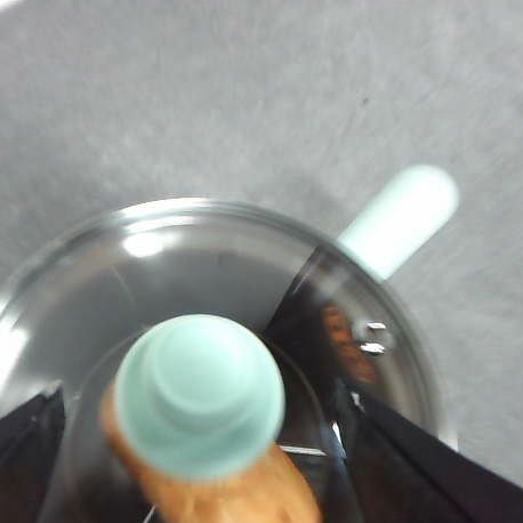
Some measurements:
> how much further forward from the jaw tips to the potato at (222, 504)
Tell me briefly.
2.3 centimetres forward.
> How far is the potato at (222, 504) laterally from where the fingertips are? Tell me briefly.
About 0.6 centimetres right.
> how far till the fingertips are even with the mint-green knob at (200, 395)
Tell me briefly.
0.5 centimetres from the fingertips.
